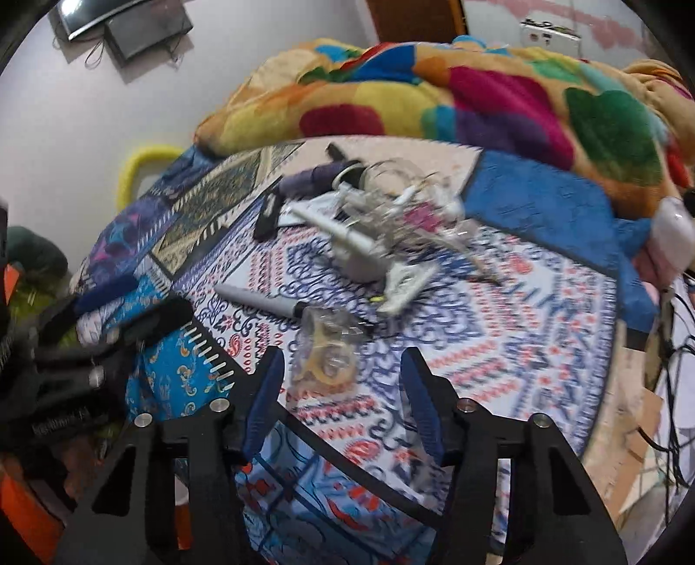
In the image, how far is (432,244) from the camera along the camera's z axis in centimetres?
15.4

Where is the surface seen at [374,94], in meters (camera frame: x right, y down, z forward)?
(0.049, -0.270, 0.301)

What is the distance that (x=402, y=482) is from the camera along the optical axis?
0.10 meters

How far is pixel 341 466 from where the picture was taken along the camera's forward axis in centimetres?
11.0

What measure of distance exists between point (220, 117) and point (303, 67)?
230 millimetres

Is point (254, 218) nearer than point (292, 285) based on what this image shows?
No

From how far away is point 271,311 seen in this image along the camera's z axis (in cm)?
17.4

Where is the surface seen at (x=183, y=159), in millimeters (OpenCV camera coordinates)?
(-400, -330, 546)

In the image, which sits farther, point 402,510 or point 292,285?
point 292,285

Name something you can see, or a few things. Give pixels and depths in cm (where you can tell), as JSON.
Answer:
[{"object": "crumpled clear plastic wrapper", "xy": [326, 351]}, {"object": "patterned bed cover", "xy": [499, 347], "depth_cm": 11.8}]

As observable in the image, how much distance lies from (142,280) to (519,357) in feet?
1.26

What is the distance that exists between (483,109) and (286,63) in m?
0.51

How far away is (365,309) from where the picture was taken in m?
0.16

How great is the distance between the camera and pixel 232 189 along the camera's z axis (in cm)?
31.6

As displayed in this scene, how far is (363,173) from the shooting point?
20.1 cm

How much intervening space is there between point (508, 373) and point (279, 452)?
125mm

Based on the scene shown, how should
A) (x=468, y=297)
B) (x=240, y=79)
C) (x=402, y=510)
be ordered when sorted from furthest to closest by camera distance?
(x=240, y=79), (x=468, y=297), (x=402, y=510)

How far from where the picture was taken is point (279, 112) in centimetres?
37.0
